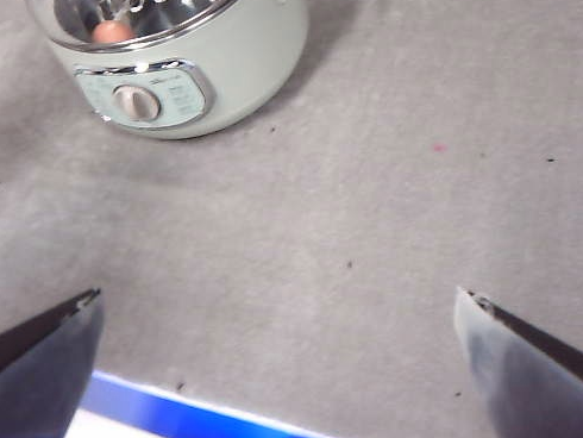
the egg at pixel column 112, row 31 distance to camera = 52 cm
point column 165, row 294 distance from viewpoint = 46 cm
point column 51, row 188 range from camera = 55 cm
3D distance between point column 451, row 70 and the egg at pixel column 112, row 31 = 33 cm
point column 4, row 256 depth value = 52 cm
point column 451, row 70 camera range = 51 cm
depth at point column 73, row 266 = 50 cm
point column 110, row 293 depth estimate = 47 cm
